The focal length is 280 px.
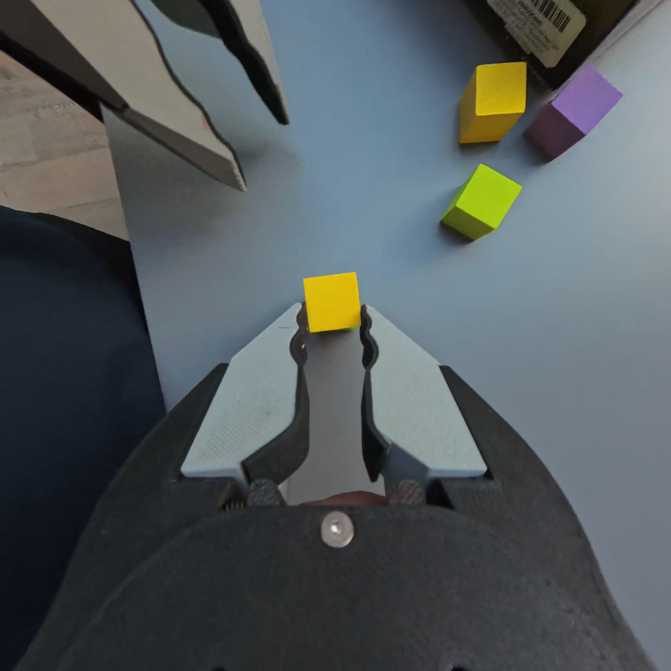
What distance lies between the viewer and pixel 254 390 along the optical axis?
0.084 meters

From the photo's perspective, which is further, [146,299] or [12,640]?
[146,299]

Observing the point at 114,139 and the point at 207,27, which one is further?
the point at 114,139

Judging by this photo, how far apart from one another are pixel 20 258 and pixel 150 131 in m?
0.120

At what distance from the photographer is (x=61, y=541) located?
0.445ft

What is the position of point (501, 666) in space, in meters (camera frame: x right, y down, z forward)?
(0.022, 0.043, 0.037)

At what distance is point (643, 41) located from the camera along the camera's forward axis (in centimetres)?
16.1

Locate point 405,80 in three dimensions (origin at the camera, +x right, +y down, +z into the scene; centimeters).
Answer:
(4.2, -15.4, 17.0)

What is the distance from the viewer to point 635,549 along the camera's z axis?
0.188 meters

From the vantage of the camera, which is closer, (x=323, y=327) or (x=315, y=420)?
(x=323, y=327)

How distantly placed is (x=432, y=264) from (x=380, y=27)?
0.473ft

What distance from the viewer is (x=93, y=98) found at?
0.271 m

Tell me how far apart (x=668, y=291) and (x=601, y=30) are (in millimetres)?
146

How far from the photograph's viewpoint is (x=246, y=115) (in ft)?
0.582

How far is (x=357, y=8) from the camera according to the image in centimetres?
16.8

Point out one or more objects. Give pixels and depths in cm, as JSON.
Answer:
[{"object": "yellow block", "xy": [331, 301], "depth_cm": 13.4}]

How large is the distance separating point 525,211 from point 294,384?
0.181 metres

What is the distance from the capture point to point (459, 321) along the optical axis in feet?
0.595
